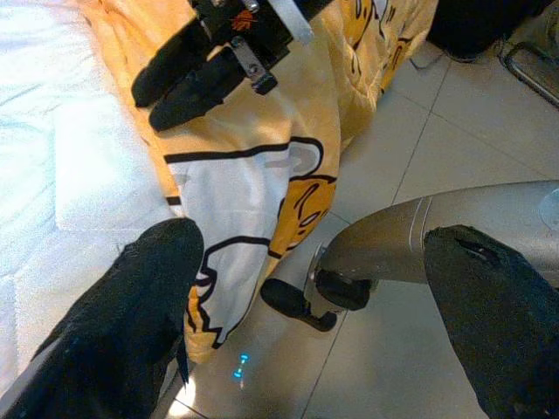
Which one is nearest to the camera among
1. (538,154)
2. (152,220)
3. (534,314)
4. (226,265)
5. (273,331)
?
(534,314)

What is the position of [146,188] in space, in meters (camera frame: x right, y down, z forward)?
(-0.087, -0.014, 0.227)

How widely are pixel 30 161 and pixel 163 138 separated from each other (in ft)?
0.255

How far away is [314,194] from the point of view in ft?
1.260

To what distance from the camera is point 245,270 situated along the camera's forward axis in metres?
0.299

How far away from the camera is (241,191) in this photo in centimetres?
27.3

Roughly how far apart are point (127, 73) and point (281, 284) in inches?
22.98

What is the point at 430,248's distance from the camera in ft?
0.320

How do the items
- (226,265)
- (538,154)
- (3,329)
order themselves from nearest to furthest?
(3,329), (226,265), (538,154)

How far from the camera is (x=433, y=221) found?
12.89 inches

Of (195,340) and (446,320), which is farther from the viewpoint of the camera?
(195,340)

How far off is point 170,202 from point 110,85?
9.0cm

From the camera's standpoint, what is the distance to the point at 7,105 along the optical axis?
21.9 centimetres

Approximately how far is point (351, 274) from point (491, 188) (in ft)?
0.688

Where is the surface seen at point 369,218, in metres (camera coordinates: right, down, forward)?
(0.101, 0.008, 0.411)

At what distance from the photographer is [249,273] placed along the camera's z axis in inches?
12.04

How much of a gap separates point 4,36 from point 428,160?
38.52 inches

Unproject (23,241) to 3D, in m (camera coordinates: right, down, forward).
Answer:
(-0.142, 0.016, 0.193)

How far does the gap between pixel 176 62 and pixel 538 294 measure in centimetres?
22.1

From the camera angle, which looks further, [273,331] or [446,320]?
[273,331]

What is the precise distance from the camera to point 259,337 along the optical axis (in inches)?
29.20

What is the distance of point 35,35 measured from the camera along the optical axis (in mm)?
243

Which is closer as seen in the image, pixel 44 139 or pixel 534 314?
pixel 534 314
